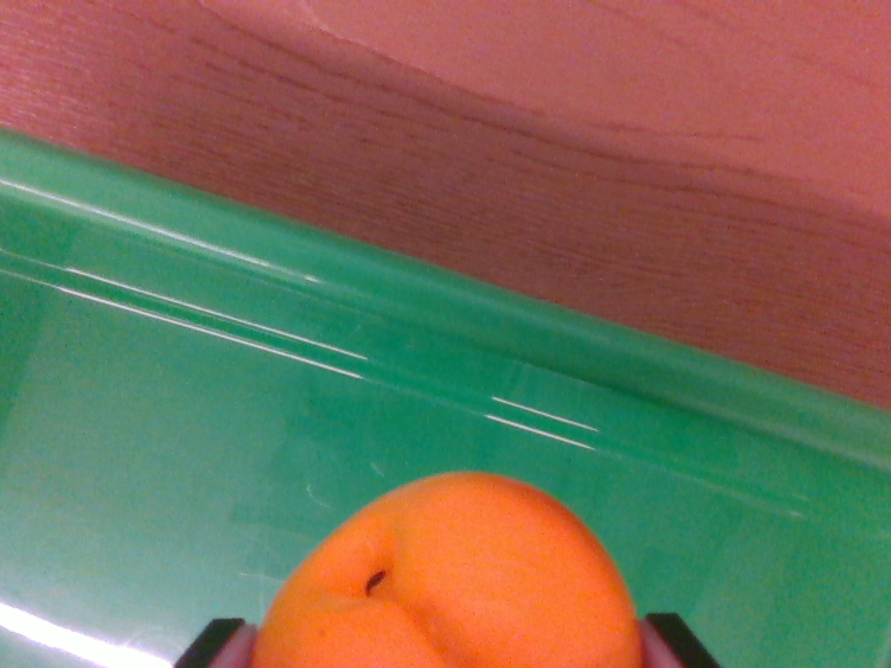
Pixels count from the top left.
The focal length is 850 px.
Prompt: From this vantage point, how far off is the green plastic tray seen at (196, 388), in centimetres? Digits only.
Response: 28.9

